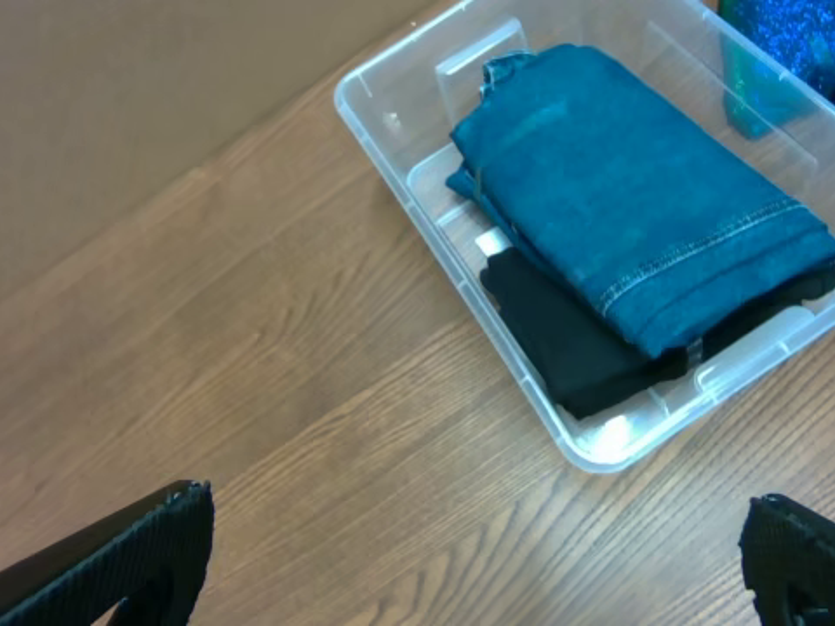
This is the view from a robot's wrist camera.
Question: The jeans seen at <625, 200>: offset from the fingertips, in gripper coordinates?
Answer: Shift 10.7 cm right, 3.8 cm down and 35.0 cm forward.

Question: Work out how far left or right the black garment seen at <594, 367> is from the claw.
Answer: 8.0 cm right.

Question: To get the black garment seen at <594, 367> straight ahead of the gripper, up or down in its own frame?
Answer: Shift down.

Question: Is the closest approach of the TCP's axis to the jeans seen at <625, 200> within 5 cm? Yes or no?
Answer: no

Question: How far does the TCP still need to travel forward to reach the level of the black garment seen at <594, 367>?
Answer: 27.7 cm ahead.

